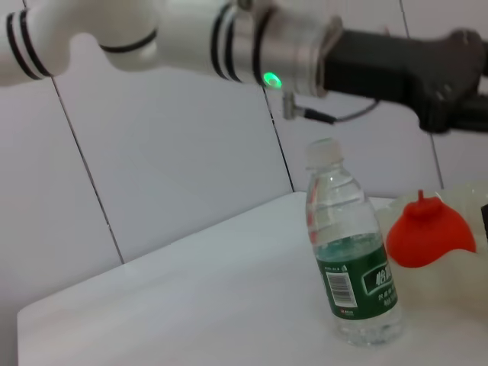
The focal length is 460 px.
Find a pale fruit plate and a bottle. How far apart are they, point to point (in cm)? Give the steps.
Pale fruit plate: at (446, 278), depth: about 40.3 cm
Bottle: at (351, 259), depth: about 37.8 cm
Difference in the image plane: about 8.9 cm
Depth difference = 40.3 - 37.8 = 2.5 cm
Straight-line distance = sqrt(difference in the image plane^2 + depth difference^2) = sqrt(8.9^2 + 2.5^2) = 9.2 cm
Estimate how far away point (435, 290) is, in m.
0.420
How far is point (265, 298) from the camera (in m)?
0.548
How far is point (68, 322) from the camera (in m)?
0.665
